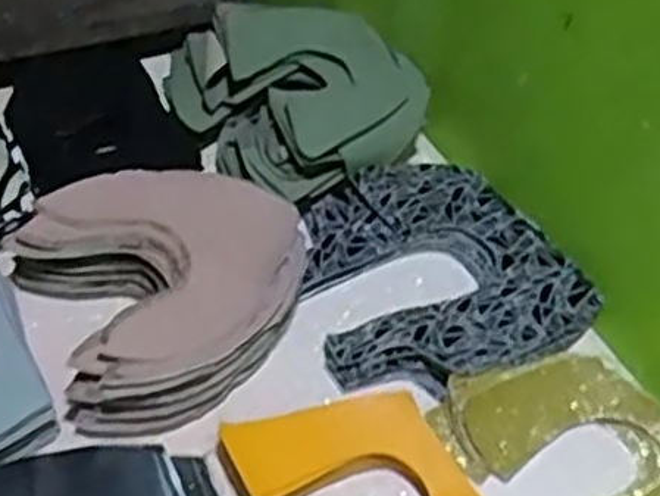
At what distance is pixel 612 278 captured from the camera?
69.6 centimetres

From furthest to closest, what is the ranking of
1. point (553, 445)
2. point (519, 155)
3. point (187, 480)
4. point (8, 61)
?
point (8, 61) → point (519, 155) → point (553, 445) → point (187, 480)

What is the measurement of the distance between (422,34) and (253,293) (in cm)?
30.8

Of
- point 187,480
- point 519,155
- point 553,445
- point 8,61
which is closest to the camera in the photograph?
point 187,480

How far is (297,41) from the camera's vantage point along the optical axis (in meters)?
0.801

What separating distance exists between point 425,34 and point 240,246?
0.909ft

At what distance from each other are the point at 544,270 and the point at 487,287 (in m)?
0.043

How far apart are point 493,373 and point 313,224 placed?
7.02 inches

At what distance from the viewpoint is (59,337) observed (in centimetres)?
68.1

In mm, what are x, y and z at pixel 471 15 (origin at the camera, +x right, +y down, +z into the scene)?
(101, -172, 774)

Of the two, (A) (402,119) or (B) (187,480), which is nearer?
(B) (187,480)

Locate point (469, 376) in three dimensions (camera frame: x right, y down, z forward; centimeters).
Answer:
(8.5, 8.0, 64.0)

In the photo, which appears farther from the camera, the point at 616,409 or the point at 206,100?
the point at 206,100

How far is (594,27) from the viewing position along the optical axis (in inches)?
25.88

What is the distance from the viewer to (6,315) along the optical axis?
60.8 cm

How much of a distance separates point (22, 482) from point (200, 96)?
1.182 feet

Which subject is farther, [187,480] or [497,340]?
[497,340]

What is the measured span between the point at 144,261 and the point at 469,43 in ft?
0.996

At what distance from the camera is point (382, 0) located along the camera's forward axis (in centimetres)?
87.6

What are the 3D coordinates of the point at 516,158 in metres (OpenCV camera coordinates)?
(0.134, -0.065, 0.770)

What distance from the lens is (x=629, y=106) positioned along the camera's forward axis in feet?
2.114

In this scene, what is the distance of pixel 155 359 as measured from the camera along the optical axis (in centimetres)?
59.3

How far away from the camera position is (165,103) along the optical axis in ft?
2.685
